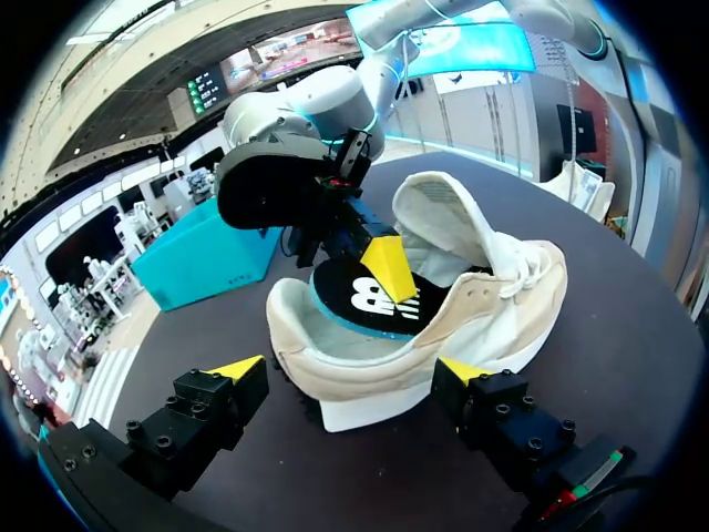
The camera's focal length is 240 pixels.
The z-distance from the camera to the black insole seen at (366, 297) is 5.1 in.
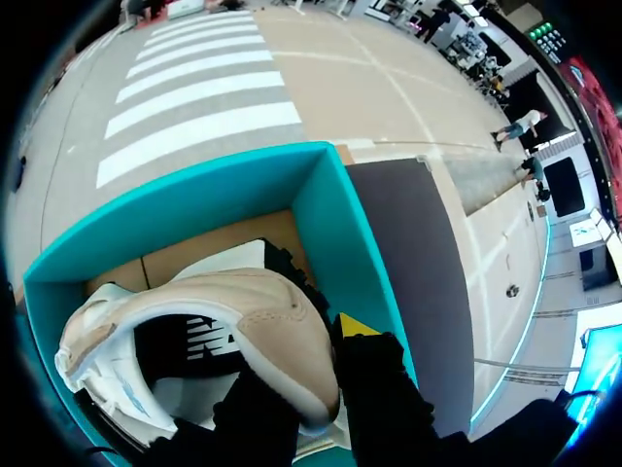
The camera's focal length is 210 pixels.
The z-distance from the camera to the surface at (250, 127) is 41.6 in.
